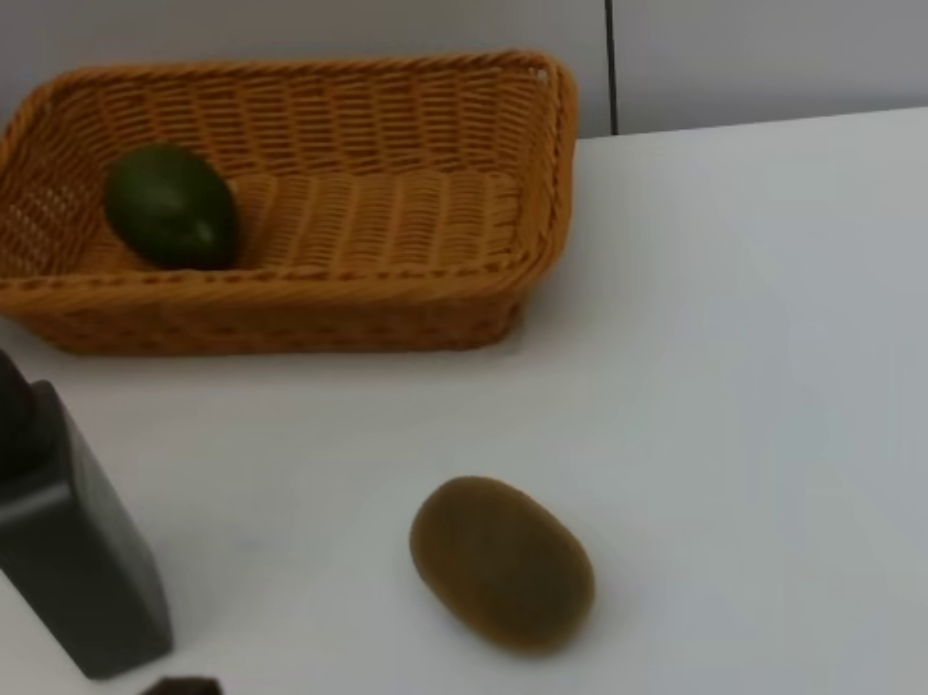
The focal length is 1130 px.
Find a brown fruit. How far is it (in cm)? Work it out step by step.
Pixel: (504, 564)
Edge pixels: (432, 494), (574, 636)
Size in the image = sqrt((574 - 432)^2 + (636 - 494)^2) = 201 px
Actual size: about 8.2 cm
Distance from the camera = focal length * actual size / size in the image = 1130 * 8.2 / 201 = 46.1 cm
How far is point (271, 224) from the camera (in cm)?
64.7
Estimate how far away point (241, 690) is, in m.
0.44
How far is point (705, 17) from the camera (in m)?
0.68
